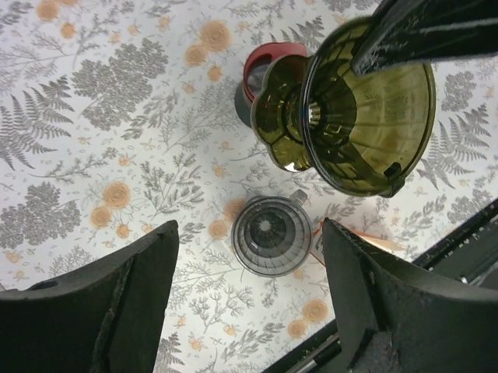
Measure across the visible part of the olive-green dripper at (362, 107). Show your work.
True size: about 12.0 cm
Opposite edges: (268, 68), (429, 136)
Size in the image = sqrt((429 - 268)^2 + (136 - 68)^2) = 175 px
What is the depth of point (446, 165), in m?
0.487
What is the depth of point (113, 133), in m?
0.451
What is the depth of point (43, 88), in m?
0.442
